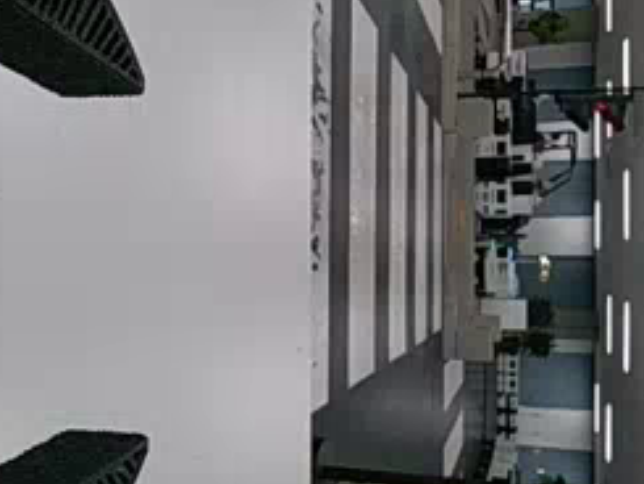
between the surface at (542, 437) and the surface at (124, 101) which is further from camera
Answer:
surface at (542, 437)
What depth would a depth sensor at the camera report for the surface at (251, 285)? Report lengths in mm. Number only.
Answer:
482
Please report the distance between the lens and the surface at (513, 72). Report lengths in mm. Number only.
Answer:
8638
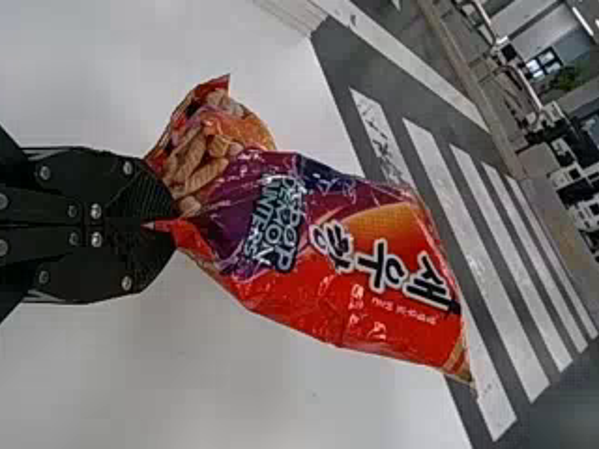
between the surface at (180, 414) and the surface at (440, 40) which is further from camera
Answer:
surface at (440, 40)
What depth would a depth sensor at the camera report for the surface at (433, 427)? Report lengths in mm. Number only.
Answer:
400
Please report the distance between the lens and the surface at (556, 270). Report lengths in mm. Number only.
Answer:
4921
